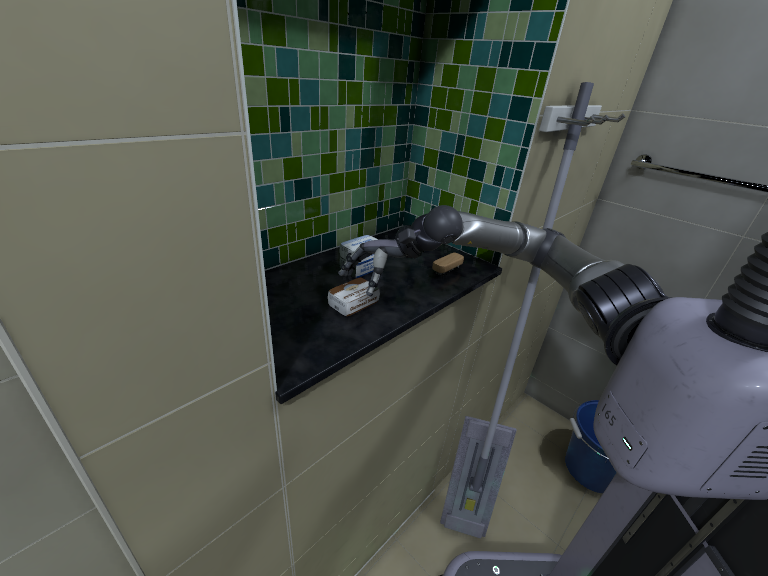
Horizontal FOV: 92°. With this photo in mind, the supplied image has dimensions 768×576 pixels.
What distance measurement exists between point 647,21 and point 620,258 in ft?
2.447

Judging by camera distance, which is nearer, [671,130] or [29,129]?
[29,129]

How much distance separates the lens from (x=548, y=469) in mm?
1541

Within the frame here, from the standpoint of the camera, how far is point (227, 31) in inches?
12.49

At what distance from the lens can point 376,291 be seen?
29.84 inches

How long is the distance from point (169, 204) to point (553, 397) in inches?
73.82

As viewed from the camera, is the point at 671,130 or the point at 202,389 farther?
the point at 671,130

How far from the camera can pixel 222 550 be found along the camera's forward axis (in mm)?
618

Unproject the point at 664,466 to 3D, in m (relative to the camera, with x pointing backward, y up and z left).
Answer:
(-0.418, -0.202, -0.317)

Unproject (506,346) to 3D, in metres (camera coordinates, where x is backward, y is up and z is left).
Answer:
(-1.328, -0.210, -0.439)

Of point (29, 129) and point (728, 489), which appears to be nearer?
point (29, 129)

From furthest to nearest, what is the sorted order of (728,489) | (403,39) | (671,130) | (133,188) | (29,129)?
(671,130)
(403,39)
(728,489)
(133,188)
(29,129)

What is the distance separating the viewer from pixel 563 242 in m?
0.744

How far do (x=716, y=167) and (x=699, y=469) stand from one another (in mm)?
1142

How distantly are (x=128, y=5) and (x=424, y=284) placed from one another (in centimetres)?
68.1

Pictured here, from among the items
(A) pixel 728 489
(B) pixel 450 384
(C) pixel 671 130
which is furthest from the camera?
(C) pixel 671 130

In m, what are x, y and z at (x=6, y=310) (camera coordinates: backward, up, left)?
(-0.289, -0.018, 0.294)

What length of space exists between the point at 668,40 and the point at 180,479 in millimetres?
1625

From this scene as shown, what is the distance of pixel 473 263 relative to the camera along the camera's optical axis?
3.186 ft

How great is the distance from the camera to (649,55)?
3.712 feet

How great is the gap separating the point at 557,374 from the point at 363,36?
5.210ft

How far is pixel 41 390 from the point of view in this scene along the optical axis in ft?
1.079

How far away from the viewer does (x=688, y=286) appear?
1273 mm
